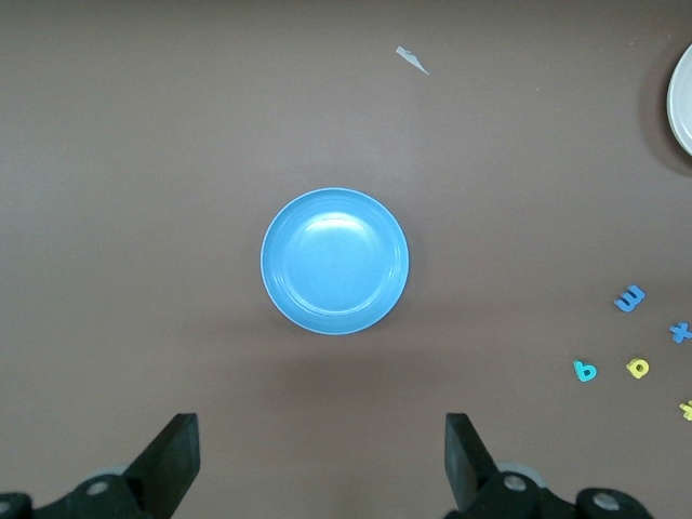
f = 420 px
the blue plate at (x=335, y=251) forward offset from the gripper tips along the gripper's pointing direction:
416 millimetres.
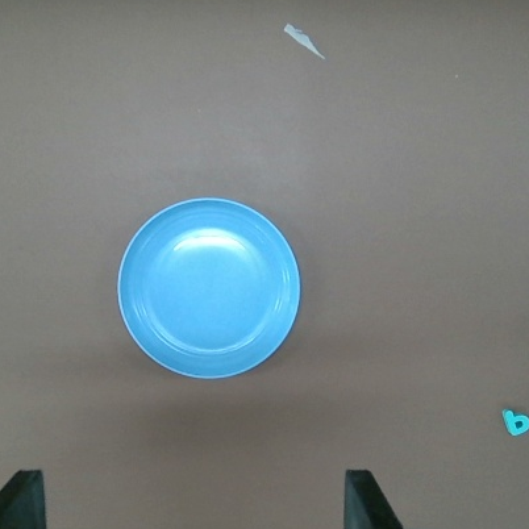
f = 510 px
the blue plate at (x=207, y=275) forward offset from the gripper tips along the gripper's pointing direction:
410 millimetres.
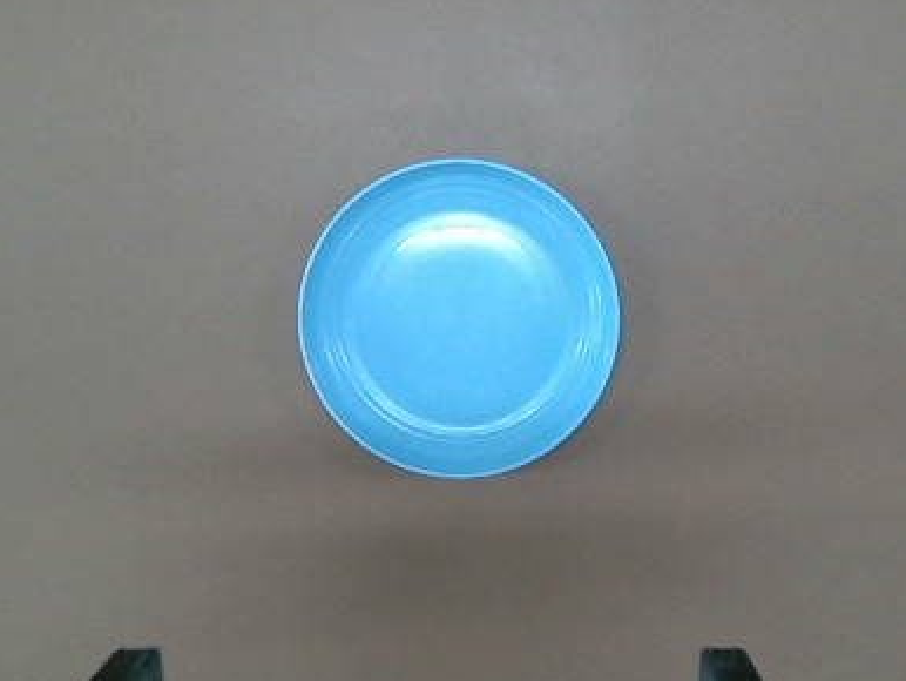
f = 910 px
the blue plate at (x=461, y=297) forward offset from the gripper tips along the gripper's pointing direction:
416 millimetres.
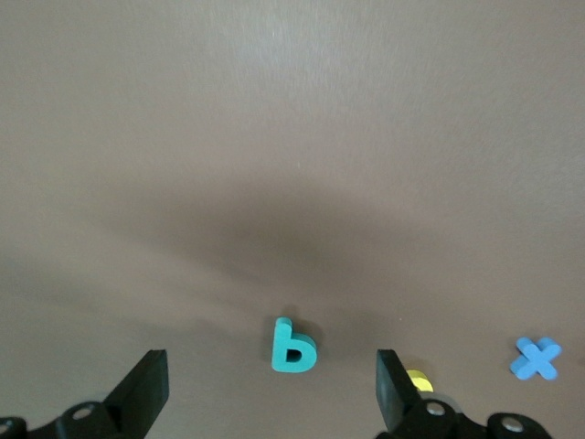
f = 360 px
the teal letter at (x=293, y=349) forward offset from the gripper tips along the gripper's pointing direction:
45 millimetres.
